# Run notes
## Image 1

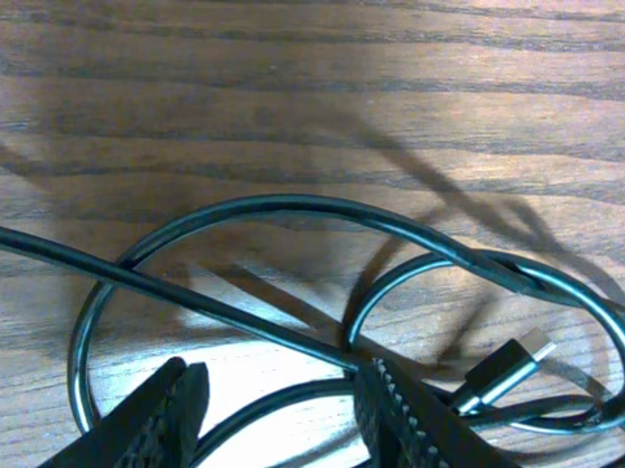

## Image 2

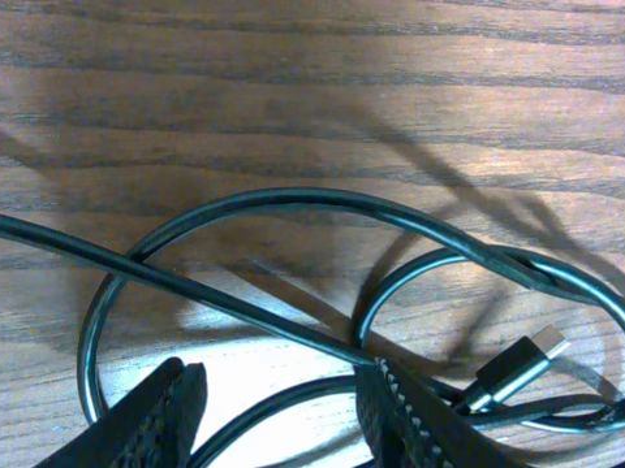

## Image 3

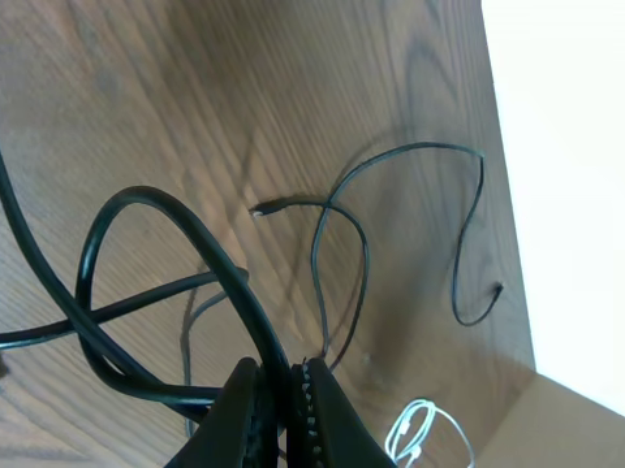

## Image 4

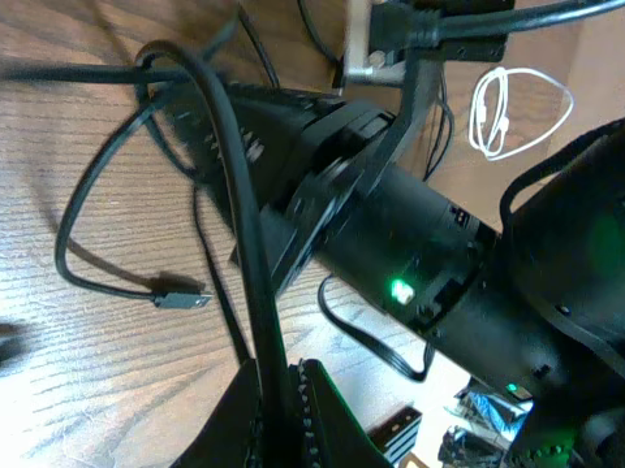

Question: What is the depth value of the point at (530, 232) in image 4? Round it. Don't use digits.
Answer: five inches

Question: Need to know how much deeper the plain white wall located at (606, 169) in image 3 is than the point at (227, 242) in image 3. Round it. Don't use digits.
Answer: six inches

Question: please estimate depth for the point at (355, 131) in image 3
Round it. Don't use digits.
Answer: fifteen inches

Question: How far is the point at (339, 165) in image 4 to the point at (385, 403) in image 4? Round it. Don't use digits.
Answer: nineteen inches

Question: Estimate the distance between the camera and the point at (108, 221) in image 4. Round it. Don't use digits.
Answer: nine inches

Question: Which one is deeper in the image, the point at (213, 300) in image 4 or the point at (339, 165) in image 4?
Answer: the point at (213, 300) in image 4

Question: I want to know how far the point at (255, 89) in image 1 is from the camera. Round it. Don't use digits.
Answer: four inches

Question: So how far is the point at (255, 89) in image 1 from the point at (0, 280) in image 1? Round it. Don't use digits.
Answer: three inches

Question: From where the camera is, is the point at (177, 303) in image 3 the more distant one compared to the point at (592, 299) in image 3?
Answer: no

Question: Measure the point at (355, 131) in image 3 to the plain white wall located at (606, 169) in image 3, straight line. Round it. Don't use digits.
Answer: twelve inches

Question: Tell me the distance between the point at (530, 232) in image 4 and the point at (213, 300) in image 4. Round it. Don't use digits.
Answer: eight inches

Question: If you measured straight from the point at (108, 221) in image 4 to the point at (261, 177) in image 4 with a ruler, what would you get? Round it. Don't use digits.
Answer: four inches

